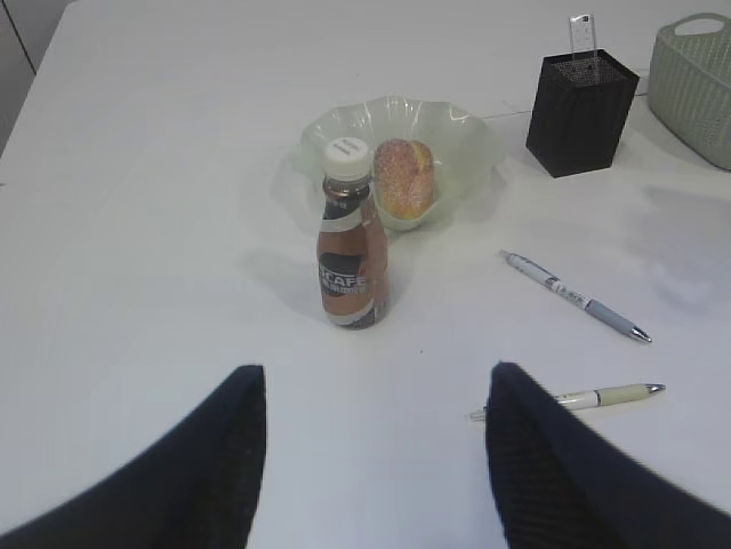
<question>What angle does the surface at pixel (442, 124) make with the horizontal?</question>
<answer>Roughly 49 degrees</answer>
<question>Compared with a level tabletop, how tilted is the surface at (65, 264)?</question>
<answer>Roughly 0 degrees</answer>
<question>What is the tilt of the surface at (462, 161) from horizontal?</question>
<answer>Roughly 52 degrees</answer>
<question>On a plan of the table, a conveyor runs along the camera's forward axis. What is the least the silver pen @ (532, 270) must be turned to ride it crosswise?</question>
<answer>Roughly 49 degrees</answer>
